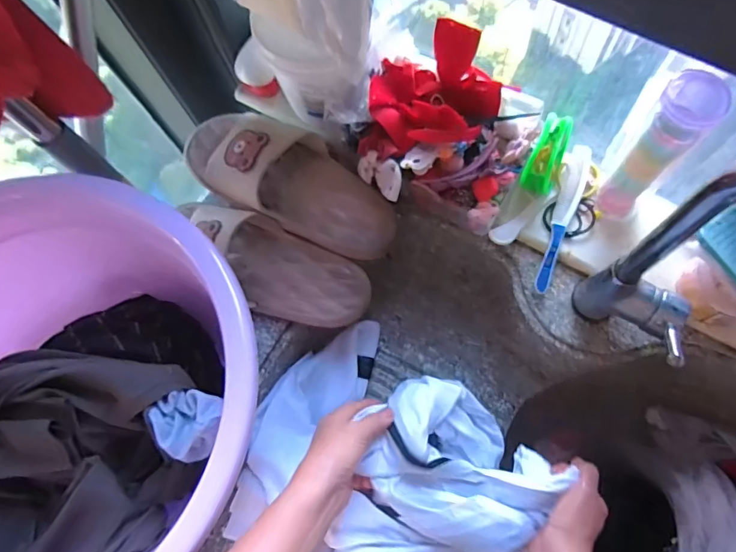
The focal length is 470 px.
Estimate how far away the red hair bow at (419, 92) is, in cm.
50.8
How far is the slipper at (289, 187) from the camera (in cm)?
53.7
